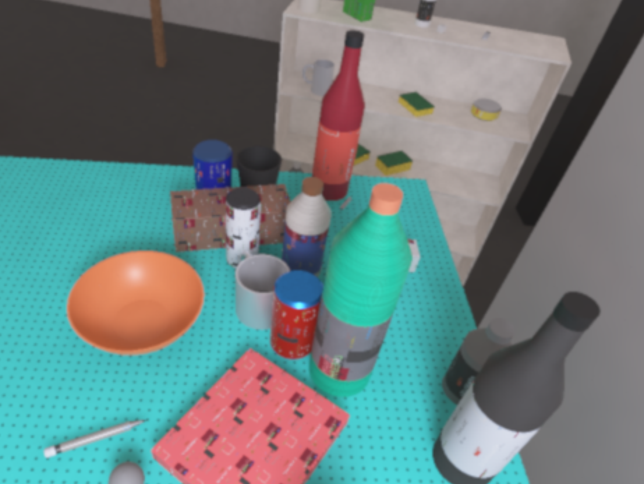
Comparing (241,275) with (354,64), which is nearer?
(241,275)

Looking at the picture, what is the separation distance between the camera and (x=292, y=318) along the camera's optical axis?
649mm

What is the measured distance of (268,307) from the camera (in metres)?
0.71

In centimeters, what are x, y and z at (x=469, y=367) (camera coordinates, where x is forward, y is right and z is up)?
(65.0, 18.4, -15.8)

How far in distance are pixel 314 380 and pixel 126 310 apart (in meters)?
0.30

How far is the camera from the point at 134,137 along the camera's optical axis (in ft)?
8.61

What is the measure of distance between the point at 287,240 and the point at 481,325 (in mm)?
863

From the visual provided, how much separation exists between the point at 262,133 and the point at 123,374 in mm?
2272

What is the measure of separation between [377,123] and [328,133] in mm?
964

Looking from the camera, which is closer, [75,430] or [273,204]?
[75,430]

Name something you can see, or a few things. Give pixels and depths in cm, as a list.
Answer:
- can (212, 165): 84.6 cm
- marker (91, 438): 57.9 cm
- cup (258, 162): 94.7 cm
- bottle (340, 123): 88.4 cm

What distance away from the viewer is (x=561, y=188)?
3.711 feet

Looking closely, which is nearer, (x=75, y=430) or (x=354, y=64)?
(x=75, y=430)

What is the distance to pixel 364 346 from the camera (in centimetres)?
60.6

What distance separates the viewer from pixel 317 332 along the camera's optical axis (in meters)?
0.64

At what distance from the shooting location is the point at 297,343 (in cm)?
68.5

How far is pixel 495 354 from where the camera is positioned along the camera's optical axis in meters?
0.52

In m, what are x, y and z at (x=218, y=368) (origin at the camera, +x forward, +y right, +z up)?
(0.687, -0.145, -0.176)
